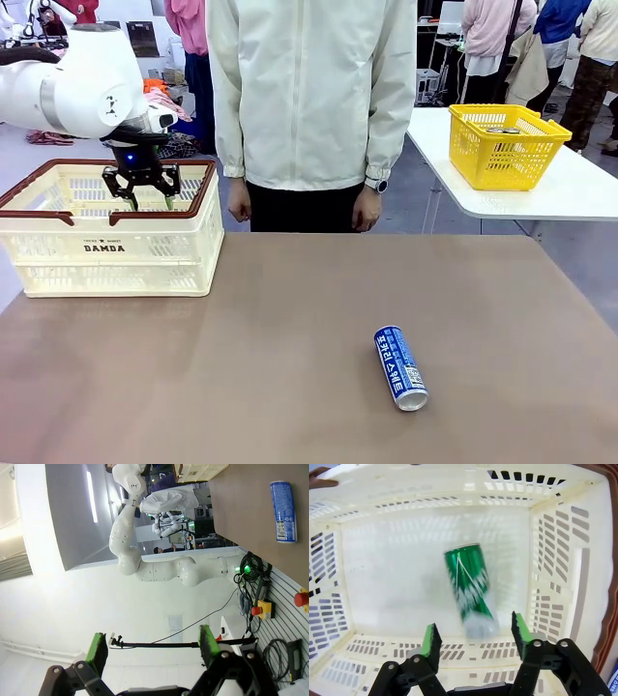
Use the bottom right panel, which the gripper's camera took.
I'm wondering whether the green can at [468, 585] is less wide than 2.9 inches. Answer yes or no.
yes

